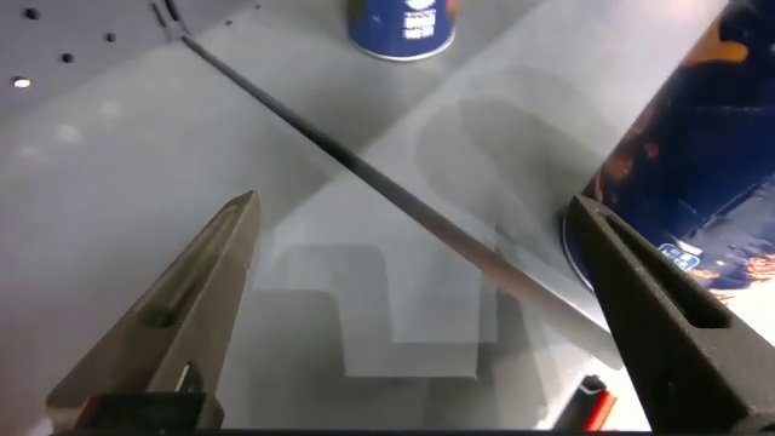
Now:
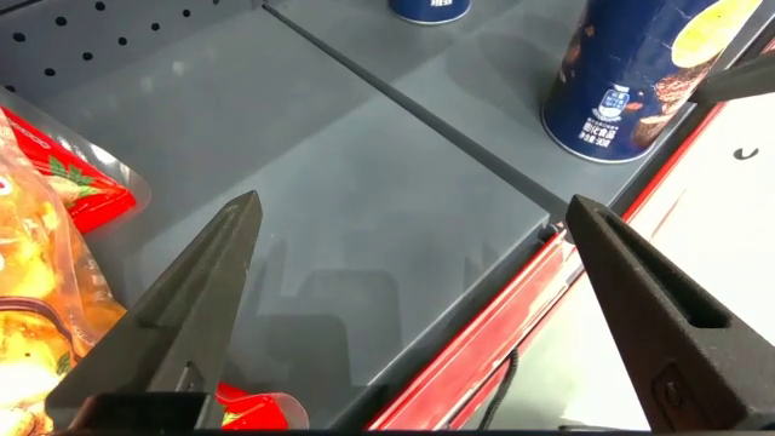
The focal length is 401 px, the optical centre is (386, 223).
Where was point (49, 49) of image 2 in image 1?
out of view
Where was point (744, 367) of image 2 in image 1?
on the gripper
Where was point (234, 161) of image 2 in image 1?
[138, 295]
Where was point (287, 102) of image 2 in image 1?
[215, 189]
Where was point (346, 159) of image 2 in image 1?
[301, 281]
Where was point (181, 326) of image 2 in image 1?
on the gripper
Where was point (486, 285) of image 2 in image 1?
out of view
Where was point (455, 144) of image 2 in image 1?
[450, 247]
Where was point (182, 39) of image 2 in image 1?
[67, 92]
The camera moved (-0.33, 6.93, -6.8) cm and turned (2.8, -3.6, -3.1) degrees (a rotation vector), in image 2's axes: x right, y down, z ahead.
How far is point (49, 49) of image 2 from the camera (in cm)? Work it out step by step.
In image 1: out of view, so can't triangulate
Estimated depth ≈ 25.3 cm
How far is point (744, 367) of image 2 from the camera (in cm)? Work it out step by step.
In image 1: it moves with the camera, so can't triangulate
Estimated depth ≈ 7.2 cm
